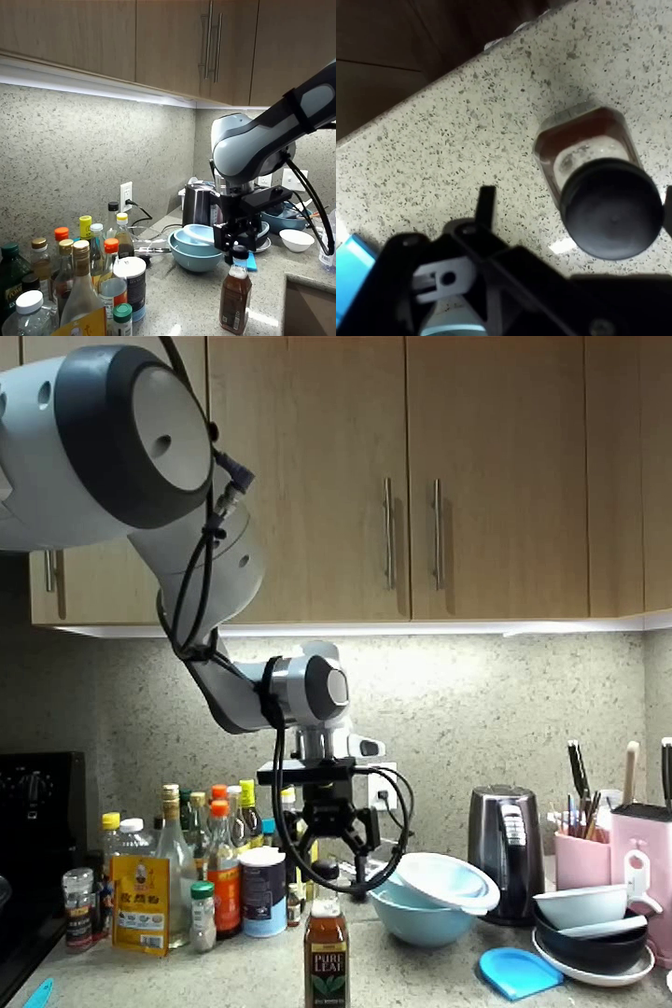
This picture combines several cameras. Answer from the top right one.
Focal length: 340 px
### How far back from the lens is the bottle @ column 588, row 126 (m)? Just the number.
0.20

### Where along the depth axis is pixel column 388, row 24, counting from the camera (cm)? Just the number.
103

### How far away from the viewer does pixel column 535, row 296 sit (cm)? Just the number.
8

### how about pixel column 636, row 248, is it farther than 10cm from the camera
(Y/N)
Y

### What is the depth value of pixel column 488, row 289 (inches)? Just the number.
4

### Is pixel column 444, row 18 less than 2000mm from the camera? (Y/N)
Y

